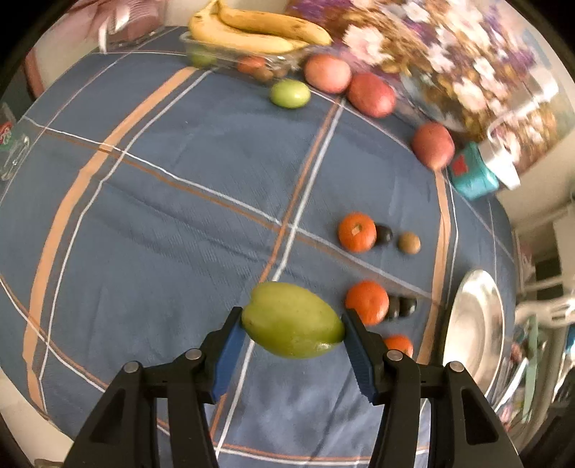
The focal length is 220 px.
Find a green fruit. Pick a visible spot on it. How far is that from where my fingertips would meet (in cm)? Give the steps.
Where the fingertips would meet: at (290, 310), depth ≈ 13.1 cm
Green fruit: at (284, 317), depth ≈ 8.7 cm
Forward = object depth − fingertip depth = 8.7 − 13.1 = -4.4 cm
Right of the fingertips ≈ -0.2 cm
Down from the fingertips ≈ -0.8 cm
Total distance = √(forward² + right² + down²) = √((-4.4)² + (-0.2)² + (-0.8)²) = 4.5 cm
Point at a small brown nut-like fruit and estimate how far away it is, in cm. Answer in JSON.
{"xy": [410, 244], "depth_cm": 18.1}
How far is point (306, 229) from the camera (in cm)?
17.8
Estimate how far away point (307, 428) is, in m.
0.14
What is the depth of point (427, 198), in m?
0.22
